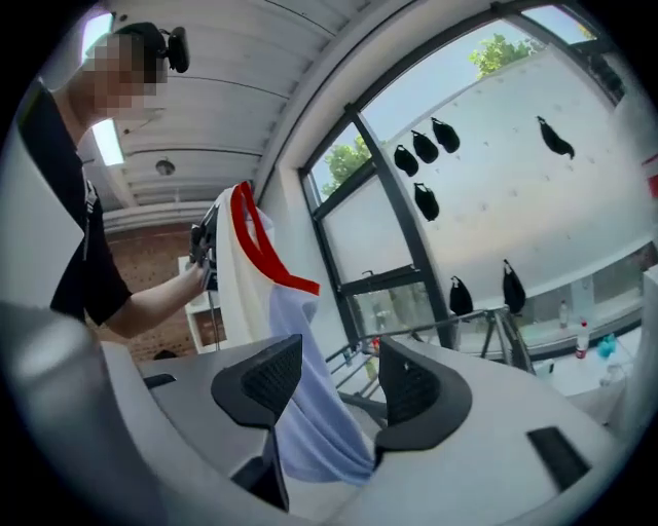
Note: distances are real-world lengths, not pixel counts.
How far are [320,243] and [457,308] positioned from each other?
4.253 ft

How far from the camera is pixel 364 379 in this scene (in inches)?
43.08

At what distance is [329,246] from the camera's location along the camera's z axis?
1574mm

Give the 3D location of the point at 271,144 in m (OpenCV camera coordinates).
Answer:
(-0.717, -1.291, 1.384)

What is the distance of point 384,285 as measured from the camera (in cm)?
111.9

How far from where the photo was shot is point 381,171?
951 millimetres

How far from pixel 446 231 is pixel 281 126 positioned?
1713 mm

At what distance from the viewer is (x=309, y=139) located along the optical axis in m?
1.327

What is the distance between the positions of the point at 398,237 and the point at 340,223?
0.585 meters

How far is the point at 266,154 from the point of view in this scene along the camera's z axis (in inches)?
59.66

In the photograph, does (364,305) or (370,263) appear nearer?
(370,263)

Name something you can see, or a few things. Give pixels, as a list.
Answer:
- garment [257, 287]
- rack [492, 324]

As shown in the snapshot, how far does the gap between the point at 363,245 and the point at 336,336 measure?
0.907m

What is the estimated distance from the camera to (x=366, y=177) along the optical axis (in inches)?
43.05

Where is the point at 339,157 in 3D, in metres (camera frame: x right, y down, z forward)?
(0.021, -1.001, 1.321)

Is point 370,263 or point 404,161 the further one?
point 370,263

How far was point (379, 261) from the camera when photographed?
1164 millimetres

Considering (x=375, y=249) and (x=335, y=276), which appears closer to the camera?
(x=375, y=249)
